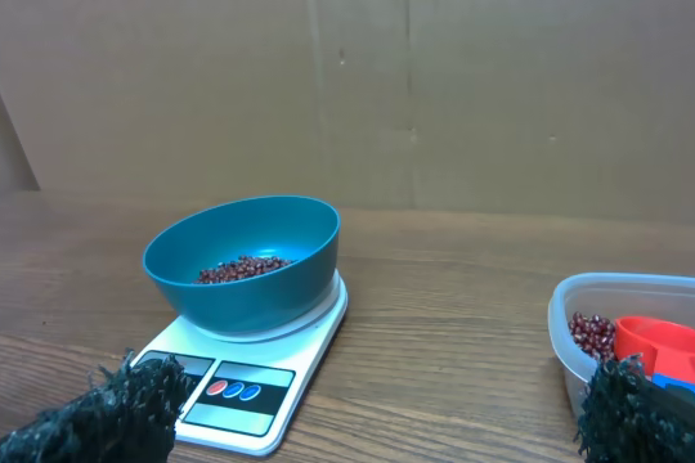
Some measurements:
Tell me if the blue bowl would slide into a 24 centimetres opening without touching the sides.
Answer: Yes
From this vantage point, how far off is the scale? Tell me briefly.
Answer: I'd say 32.7 centimetres.
Judging from the image, how far is the scale seen at 251,371 from the blue bowl seen at 285,226? Tell me briefly.
Answer: I get 16.4 centimetres.
